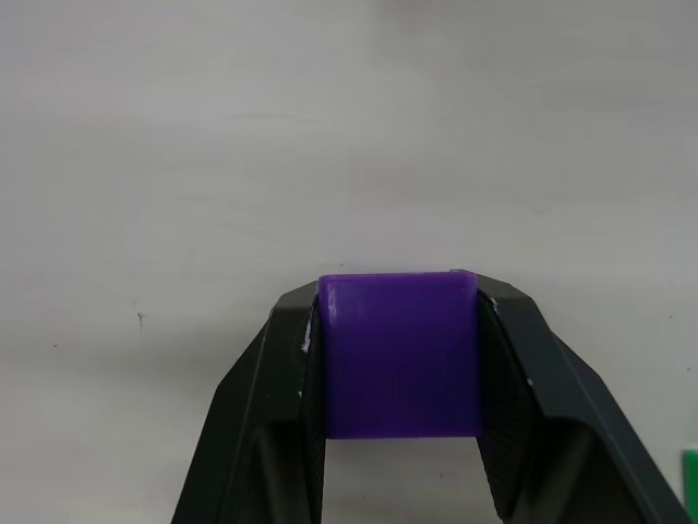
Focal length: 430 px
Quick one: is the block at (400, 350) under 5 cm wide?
Yes
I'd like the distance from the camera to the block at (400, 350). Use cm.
Its depth is about 8 cm.
